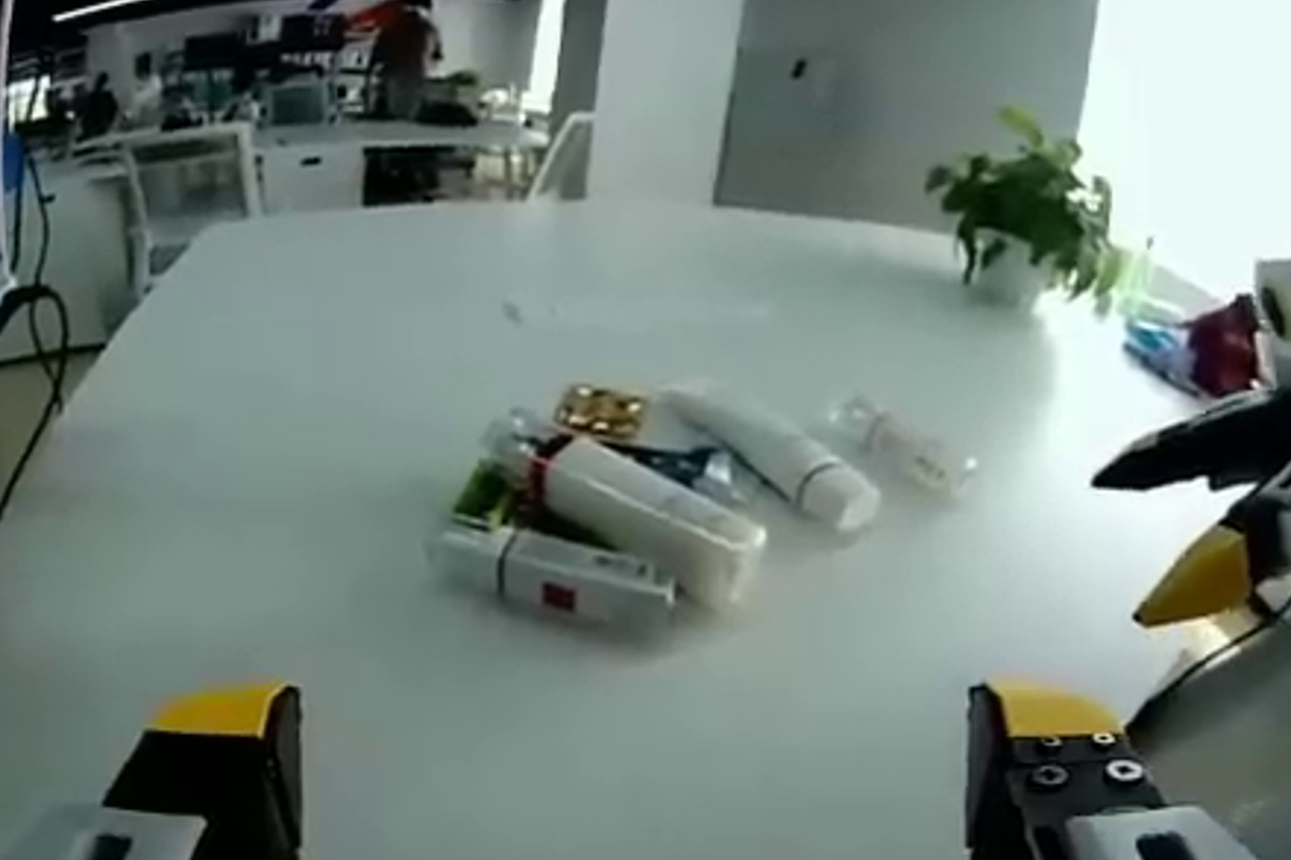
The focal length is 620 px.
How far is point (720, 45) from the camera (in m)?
2.676
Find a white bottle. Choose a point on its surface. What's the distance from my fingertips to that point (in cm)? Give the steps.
Where the fingertips would meet: pixel (620, 654), depth ≈ 12.4 cm
White bottle: pixel (655, 518), depth ≈ 30.8 cm
Forward = object depth - fingertip depth = 30.8 - 12.4 = 18.4 cm
Right of the fingertips ≈ 1.4 cm
Down from the fingertips ≈ 0.1 cm
Distance = √(forward² + right² + down²) = √(18.4² + 1.4² + 0.1²) = 18.5 cm
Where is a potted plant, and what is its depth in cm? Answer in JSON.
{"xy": [1034, 221], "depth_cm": 84.7}
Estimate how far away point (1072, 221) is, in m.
0.804
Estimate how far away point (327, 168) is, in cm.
197.5
